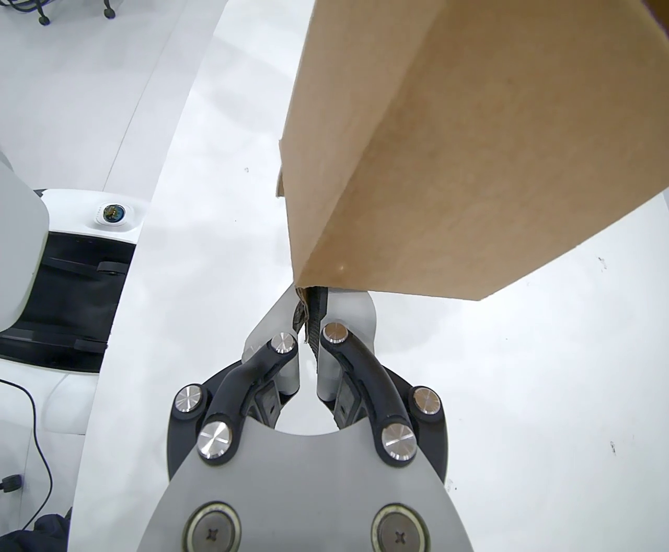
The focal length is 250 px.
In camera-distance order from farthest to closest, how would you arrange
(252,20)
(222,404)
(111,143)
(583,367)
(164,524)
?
(111,143)
(252,20)
(583,367)
(222,404)
(164,524)

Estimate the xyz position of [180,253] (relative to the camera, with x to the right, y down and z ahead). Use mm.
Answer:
(-130, -18, 236)

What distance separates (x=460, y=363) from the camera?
21.1 cm

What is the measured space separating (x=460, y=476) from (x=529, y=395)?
9.1 cm

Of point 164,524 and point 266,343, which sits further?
point 266,343

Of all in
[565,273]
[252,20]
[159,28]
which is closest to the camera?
[565,273]

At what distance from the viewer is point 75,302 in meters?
0.552

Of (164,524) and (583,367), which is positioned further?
(583,367)

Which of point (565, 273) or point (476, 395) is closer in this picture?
point (476, 395)

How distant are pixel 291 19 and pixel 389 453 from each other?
19.01 inches

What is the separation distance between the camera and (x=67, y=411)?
1.537 feet

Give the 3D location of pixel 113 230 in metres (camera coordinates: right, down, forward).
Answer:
(-0.465, -0.098, 0.562)

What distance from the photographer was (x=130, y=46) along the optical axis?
1.119 m

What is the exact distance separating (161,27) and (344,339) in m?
1.842

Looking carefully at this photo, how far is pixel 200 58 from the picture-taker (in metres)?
1.087

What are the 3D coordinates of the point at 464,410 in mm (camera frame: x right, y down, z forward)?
(123, 114, 201)

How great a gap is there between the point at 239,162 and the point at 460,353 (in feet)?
0.933

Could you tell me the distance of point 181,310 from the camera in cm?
22.2

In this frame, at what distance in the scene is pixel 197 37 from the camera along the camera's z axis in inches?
44.84

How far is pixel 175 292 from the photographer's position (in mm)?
226

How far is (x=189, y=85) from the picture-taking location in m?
1.037

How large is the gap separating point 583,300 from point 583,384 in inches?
3.12

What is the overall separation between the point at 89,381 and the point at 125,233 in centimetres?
31.5
